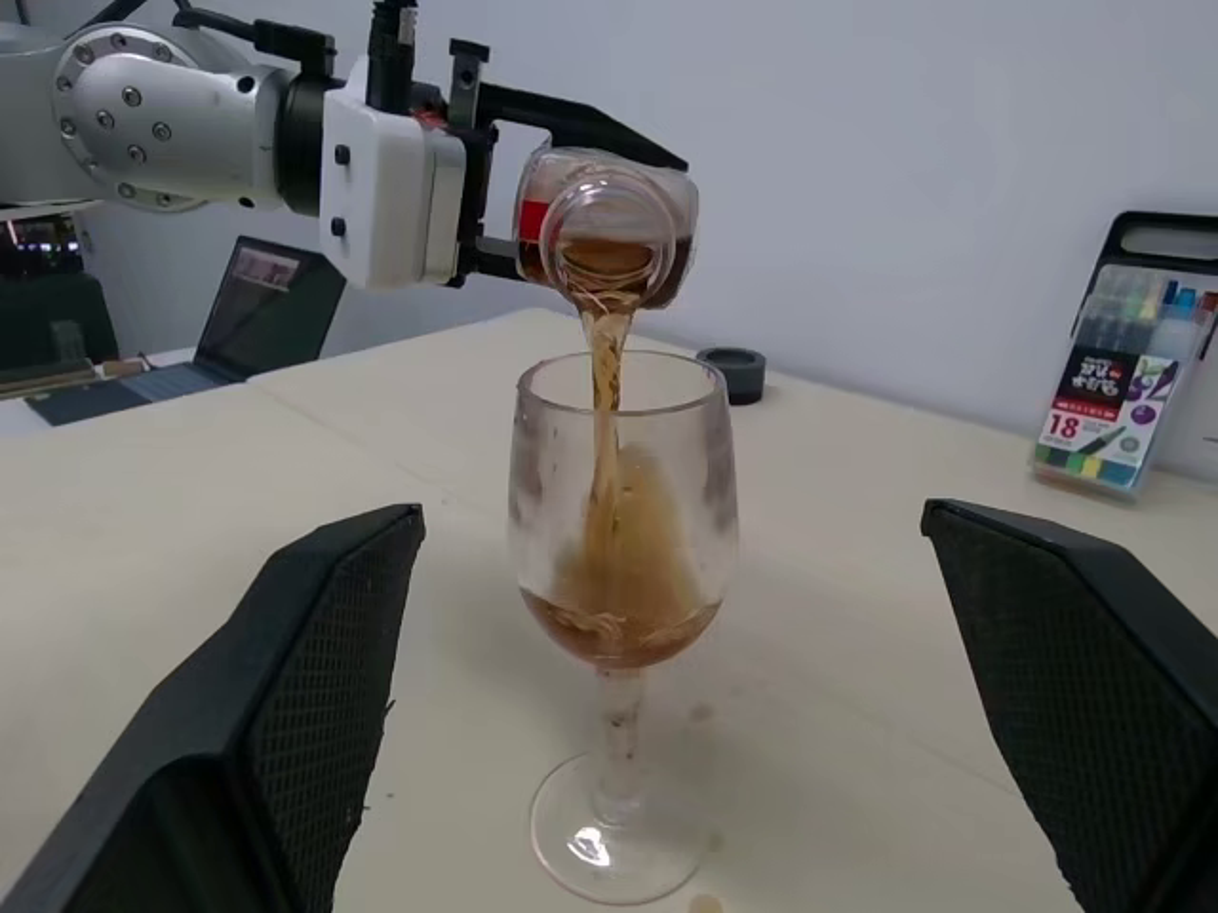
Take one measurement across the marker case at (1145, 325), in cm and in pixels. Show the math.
Real span ≈ 19.4 cm
Endpoints: (1096, 483), (1181, 214)
Span in pixels = √((1181 − 1096)² + (483 − 214)²) = 282 px
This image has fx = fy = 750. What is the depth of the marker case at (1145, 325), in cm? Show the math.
Distance = focal length × real span / span in pixels = 750 × 19.4 / 282 = 51.6 cm
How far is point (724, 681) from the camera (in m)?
0.34
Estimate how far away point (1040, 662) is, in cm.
7.7
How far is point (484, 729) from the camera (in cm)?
30.8
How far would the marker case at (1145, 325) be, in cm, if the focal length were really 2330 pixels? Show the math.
Distance = focal length × real span / span in pixels = 2330 × 19.4 / 282 = 160.3 cm
